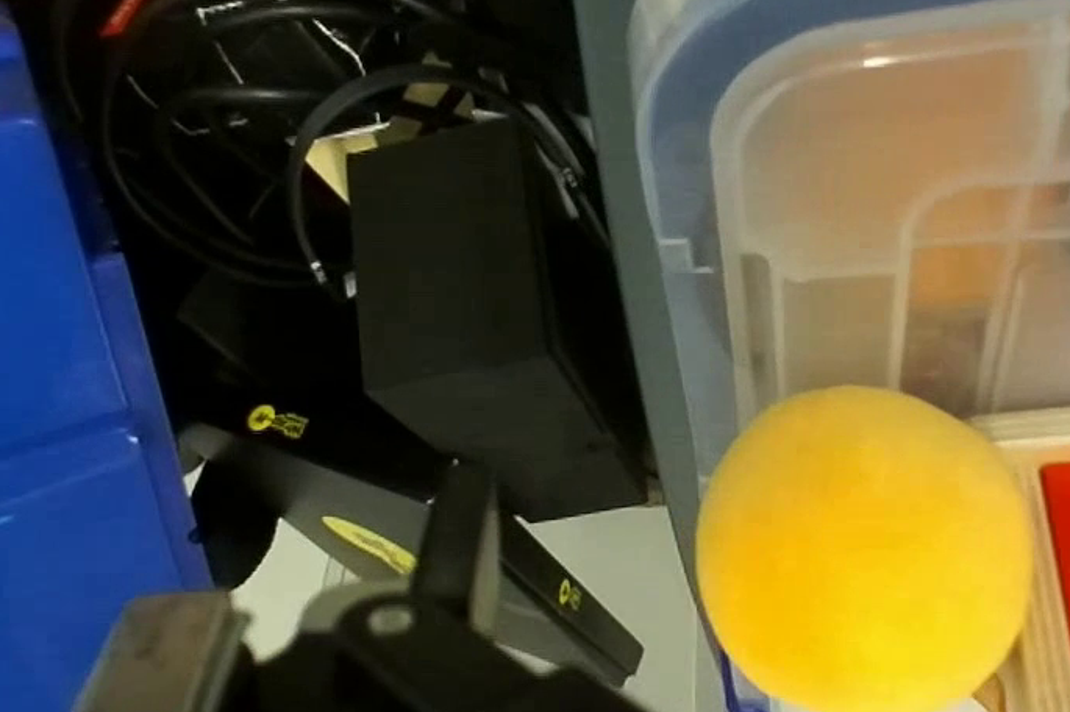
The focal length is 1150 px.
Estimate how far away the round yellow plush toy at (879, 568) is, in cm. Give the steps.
Physical size ≈ 6.3 cm
Edges: (695, 565), (1034, 572)
Apparent size = sqrt((1034 - 695)^2 + (572 - 565)^2) = 339 px
Depth = focal length * physical size / apparent size = 1150 * 6.3 / 339 = 21.4 cm
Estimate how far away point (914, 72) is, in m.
0.179
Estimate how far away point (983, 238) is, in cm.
20.7
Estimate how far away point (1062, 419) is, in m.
0.247
